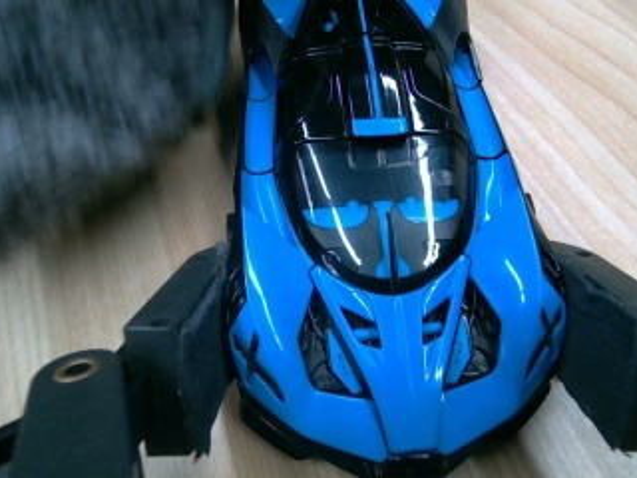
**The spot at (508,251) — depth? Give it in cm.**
Close to 7.5 cm.

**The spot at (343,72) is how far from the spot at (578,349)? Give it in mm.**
Looks like 67 mm.

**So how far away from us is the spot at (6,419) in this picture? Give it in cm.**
10.1 cm or so.

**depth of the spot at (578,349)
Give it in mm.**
73 mm from the camera.

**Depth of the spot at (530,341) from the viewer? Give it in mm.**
Around 70 mm.

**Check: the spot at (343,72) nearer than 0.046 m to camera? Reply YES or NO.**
NO.

